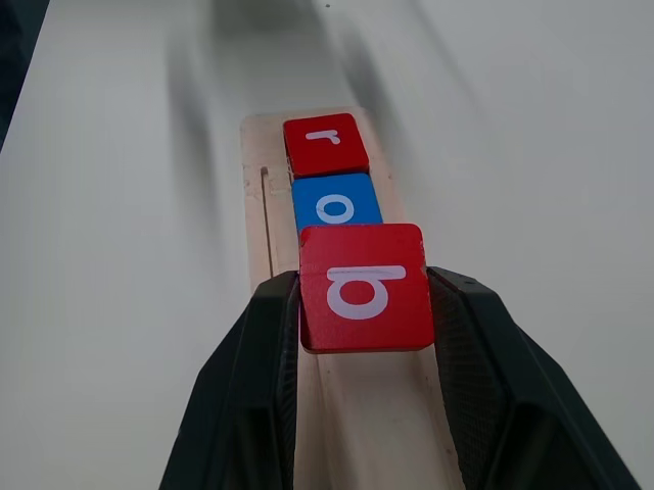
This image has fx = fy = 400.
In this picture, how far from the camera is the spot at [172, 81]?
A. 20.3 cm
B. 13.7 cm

A

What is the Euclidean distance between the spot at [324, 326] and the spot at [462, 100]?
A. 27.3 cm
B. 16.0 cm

B

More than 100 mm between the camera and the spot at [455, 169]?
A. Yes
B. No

A

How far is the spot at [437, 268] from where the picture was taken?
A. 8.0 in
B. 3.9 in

B

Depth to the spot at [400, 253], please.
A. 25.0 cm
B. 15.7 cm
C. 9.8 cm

C

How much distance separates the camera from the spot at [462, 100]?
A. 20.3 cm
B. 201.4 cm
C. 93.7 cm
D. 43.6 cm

A

